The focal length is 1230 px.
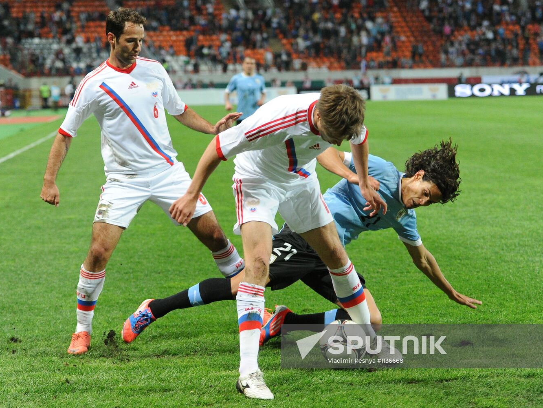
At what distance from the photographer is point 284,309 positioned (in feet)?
28.2

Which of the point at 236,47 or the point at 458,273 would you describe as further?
the point at 236,47

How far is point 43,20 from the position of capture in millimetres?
76373

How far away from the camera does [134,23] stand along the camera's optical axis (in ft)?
28.2

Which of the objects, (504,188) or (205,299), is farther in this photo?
(504,188)

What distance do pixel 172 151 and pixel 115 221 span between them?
3.55ft

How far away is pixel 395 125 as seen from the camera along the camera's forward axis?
3834 cm

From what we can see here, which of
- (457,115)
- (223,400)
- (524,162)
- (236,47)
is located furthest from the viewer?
(236,47)

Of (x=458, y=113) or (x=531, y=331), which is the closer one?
(x=531, y=331)

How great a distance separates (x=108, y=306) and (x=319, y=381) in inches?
143

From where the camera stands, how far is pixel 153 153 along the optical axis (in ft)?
29.8

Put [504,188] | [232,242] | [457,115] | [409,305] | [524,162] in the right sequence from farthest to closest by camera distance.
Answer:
[457,115], [524,162], [504,188], [232,242], [409,305]

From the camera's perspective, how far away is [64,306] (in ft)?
33.6

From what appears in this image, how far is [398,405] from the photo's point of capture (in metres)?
6.34

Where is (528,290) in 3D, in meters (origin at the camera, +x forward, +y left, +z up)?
(10.14, -2.12, -0.71)

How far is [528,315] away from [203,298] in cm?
239

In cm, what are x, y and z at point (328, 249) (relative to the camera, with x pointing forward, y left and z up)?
(745, -35, -27)

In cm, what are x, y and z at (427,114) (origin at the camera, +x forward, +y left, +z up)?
(4494, -569, 325)

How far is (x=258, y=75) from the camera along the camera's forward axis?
1236 inches

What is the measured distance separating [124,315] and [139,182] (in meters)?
1.37

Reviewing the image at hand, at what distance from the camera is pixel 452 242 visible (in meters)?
13.7

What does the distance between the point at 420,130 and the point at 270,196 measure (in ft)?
91.9

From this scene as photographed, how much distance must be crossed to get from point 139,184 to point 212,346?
1348 mm
